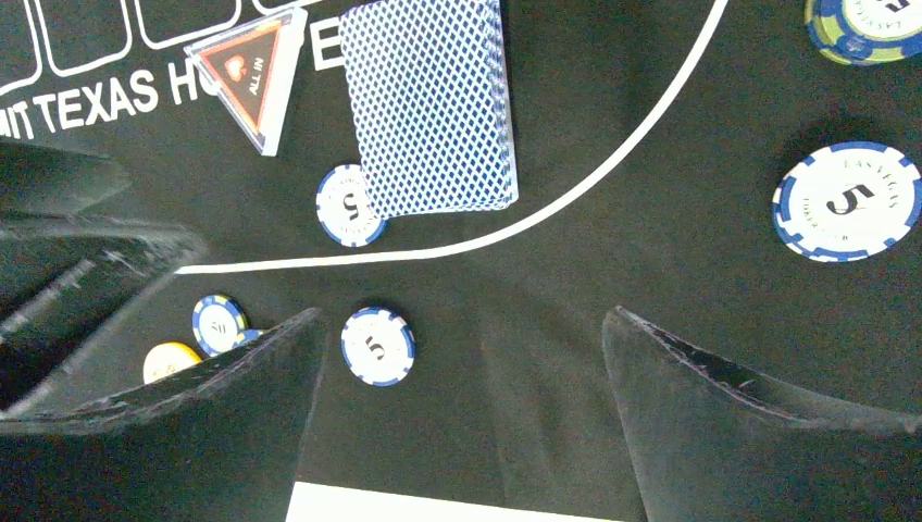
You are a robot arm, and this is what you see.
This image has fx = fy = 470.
If x runs from the photo's left edge rightward, is the blue-white chip located at (378, 345)'s x minus the blue-and-white chip located at (846, 201)'s x negative? yes
For a vector drawn from the triangle marker located at (245, 60) to the blue-and-white chip located at (846, 201) in image coordinates, does its horizontal component point left or right? right
